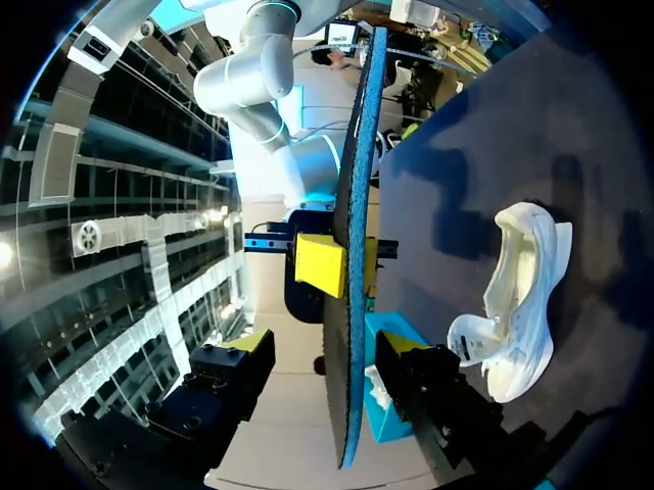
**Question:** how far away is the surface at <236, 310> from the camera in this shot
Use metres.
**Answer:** 6.620 metres.

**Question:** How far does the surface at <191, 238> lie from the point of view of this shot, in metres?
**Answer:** 4.872 metres.

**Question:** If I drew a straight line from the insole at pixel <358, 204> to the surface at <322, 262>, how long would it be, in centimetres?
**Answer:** 3.9 centimetres.

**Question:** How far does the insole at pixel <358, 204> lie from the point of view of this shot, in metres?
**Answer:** 0.067 metres.

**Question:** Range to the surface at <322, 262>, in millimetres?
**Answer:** 98 millimetres.

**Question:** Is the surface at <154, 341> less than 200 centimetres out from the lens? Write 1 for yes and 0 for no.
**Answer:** 0

